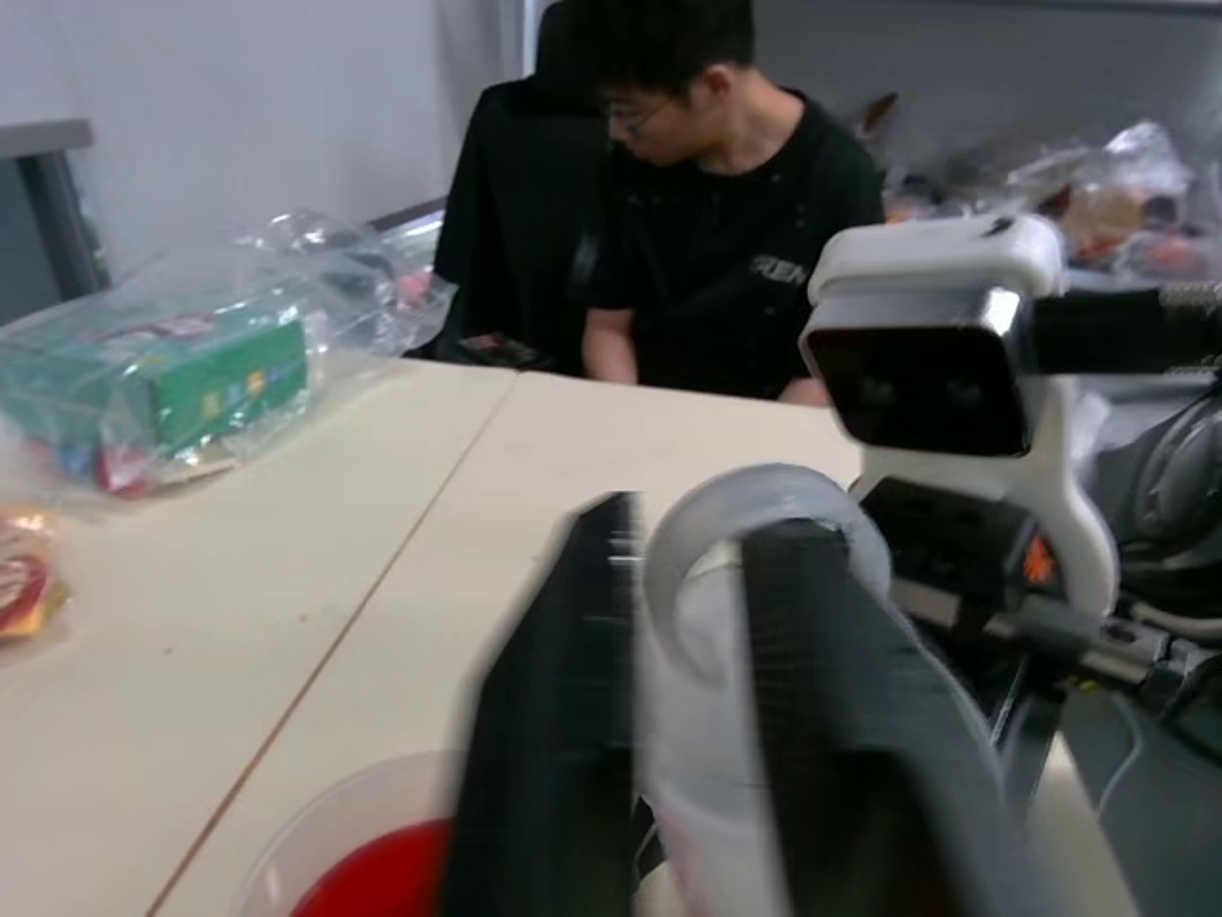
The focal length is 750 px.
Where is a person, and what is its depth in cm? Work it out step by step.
Position in the image: (716, 211)
Opposite edges: (598, 203), (883, 203)
Size in pixels = 883 - 598 = 285 px
True size ~ 34.8 cm
Distance from the camera = focal length * true size / size in pixels = 750 * 34.8 / 285 = 91.6 cm
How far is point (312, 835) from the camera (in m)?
0.208
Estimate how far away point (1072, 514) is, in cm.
16.1
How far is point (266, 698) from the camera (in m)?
0.359
